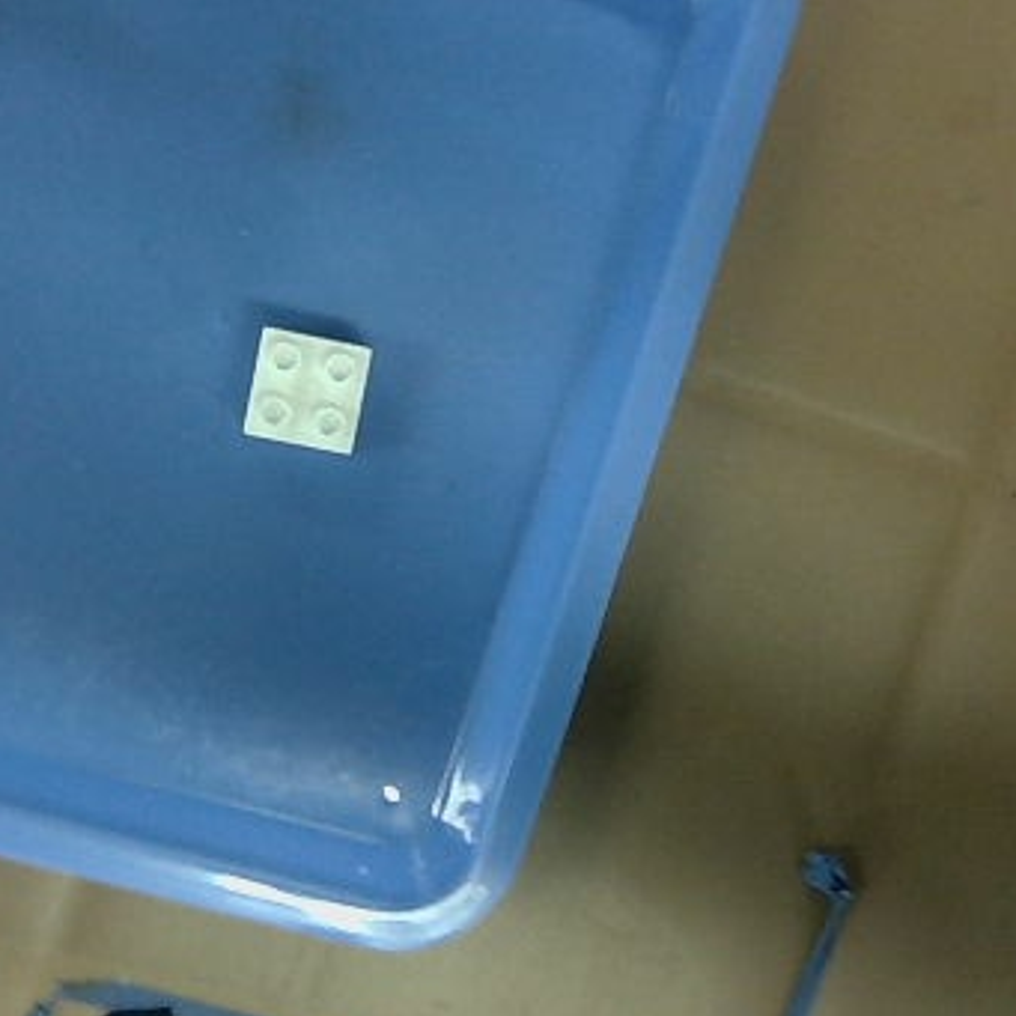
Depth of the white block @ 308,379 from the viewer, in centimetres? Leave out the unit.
40.5
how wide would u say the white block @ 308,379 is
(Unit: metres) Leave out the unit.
0.033
